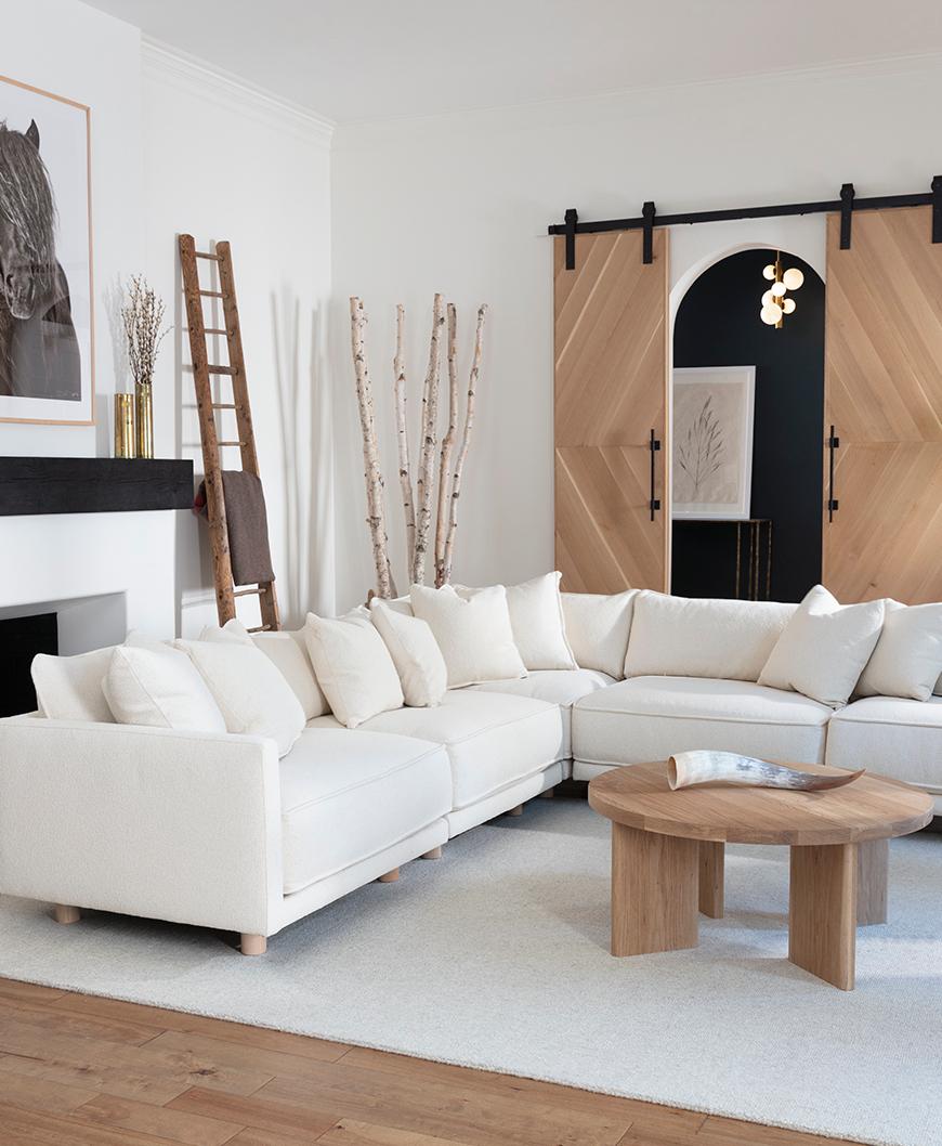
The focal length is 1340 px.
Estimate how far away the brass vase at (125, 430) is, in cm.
570.7
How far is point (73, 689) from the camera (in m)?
3.885
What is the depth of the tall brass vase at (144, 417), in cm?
578.5
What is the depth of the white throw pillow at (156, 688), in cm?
375.4
